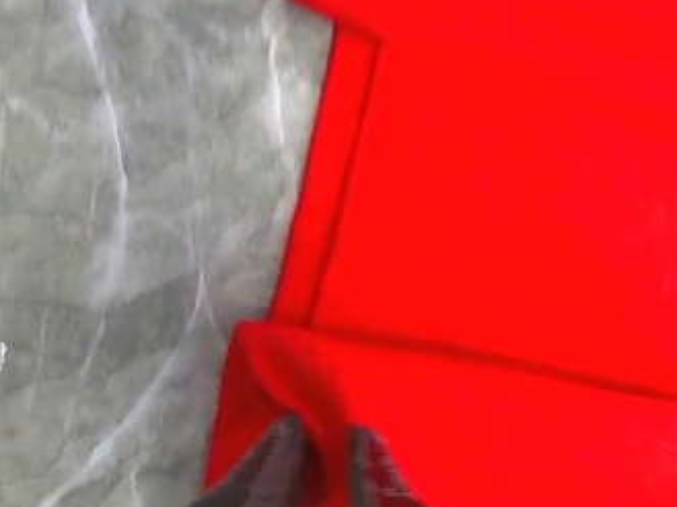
Prompt: What's the spacing between the jaw tips and the red cloth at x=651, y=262? Give it in centimetres.
Response: 11 cm away.

